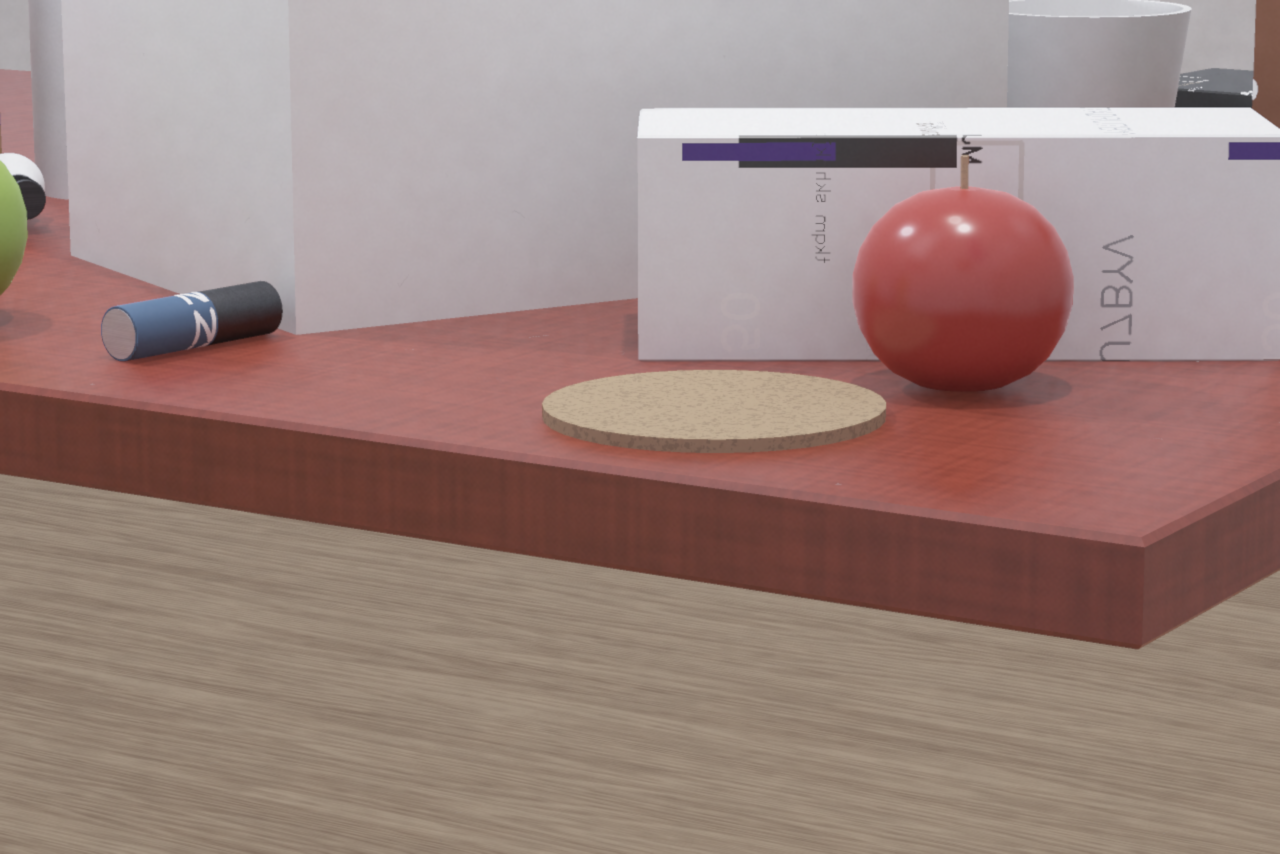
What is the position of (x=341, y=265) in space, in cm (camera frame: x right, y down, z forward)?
(-10.2, -5.5, 117.2)

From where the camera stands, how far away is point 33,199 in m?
1.38

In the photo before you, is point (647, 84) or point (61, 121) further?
point (61, 121)

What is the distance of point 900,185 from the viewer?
3.625 feet

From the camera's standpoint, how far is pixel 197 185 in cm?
122.4

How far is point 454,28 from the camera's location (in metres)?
1.18

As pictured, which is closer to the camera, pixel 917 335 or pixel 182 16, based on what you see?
pixel 917 335

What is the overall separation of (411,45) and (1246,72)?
19.04 inches

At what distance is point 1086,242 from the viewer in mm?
1108

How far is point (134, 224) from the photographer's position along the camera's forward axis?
1277mm

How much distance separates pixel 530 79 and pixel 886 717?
2640mm

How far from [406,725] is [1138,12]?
2456 millimetres

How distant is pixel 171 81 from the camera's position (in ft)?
4.05

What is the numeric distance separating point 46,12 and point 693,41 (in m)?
0.37

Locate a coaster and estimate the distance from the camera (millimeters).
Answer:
[714,411], 1021 millimeters

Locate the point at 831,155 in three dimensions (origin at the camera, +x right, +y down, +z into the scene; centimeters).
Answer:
(6.1, -8.7, 110.3)

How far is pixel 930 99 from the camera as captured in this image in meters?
1.29

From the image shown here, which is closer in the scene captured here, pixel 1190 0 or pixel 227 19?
pixel 227 19
